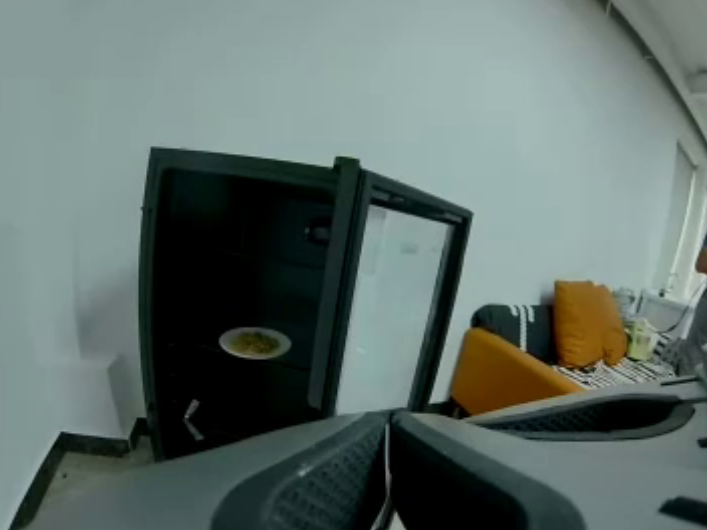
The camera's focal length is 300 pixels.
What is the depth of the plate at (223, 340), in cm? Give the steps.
Physical span: about 15.6 cm
Edges: (219, 343), (290, 343)
Span in the image = 290 - 219 = 71 px
Distance = focal length * physical span / span in the image = 300 * 15.6 / 71 = 65.9 cm
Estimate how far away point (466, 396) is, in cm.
140.6
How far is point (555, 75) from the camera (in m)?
1.373
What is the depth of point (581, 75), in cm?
147.3
